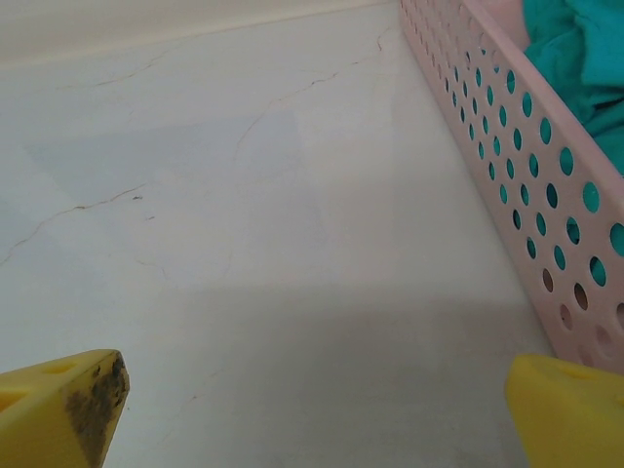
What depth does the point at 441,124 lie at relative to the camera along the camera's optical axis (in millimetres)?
238

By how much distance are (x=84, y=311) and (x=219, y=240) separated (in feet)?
0.26

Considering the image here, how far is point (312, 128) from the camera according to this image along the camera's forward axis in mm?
259

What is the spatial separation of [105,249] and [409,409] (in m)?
0.19

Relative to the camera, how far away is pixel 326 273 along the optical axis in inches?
7.36

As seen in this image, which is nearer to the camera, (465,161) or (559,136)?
(559,136)

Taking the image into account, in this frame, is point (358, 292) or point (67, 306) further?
point (67, 306)

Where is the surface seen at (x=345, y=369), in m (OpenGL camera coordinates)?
(0.015, -0.055, -0.157)

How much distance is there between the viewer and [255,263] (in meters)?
0.20

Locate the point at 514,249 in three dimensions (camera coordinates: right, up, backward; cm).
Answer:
(8.9, -0.7, -16.6)

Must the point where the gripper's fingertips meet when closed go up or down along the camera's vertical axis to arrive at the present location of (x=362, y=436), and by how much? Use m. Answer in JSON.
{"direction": "down", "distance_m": 0.041}

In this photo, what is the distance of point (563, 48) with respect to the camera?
0.543ft

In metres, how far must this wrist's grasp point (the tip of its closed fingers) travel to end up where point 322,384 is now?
0.07

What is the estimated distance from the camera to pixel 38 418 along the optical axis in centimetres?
6.7

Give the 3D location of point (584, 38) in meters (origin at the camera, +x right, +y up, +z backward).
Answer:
(0.111, 0.079, -0.153)

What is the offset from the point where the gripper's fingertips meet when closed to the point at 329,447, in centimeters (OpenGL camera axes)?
(0.6, -4.5, -4.7)

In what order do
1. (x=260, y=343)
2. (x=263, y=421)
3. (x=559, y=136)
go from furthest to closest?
(x=260, y=343) > (x=263, y=421) > (x=559, y=136)

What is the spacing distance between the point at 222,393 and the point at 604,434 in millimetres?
133

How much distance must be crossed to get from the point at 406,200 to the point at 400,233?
22mm

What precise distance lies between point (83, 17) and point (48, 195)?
0.844ft

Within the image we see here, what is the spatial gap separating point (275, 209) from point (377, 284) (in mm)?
76

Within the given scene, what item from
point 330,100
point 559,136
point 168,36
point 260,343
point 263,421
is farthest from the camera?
point 168,36

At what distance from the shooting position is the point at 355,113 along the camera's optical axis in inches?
10.23

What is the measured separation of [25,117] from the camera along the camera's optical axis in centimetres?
35.0

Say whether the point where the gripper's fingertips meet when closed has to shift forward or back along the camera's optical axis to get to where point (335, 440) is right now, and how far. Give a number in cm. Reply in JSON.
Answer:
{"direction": "forward", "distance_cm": 4.8}

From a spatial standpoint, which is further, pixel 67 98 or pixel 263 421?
pixel 67 98

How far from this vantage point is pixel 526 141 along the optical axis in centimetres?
13.5
